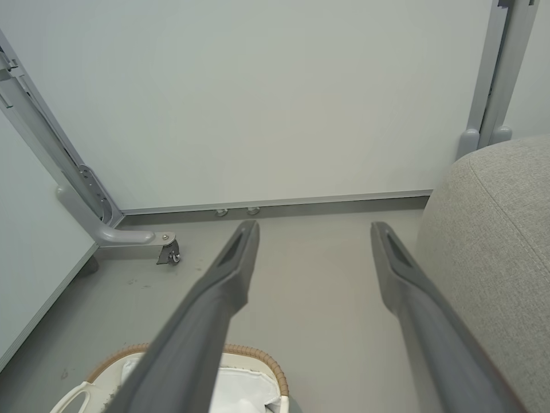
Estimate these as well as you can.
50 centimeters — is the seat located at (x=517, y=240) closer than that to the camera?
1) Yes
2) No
1)
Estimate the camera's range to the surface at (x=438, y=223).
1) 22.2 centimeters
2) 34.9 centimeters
2)
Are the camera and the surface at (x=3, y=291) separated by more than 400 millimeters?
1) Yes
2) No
1)
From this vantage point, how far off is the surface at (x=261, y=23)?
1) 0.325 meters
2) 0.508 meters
2)
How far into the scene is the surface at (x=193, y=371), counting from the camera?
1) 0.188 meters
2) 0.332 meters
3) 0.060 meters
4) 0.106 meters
3)
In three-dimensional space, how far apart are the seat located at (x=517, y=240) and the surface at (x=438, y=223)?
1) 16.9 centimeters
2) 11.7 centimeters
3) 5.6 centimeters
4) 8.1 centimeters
2)
